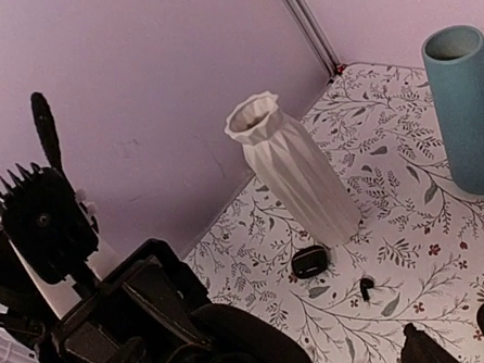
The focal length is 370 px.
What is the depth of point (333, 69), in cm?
85.4
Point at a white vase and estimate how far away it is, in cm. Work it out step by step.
Pixel: (281, 151)
Edges: (270, 189), (321, 152)
Size in pixels = √((321 − 270)² + (189 − 152)²) = 63 px
True size ≈ 7.5 cm
Distance = focal length × true size ÷ size in pixels = 370 × 7.5 ÷ 63 = 44.0 cm
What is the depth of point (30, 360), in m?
0.372
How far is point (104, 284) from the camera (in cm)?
17.9
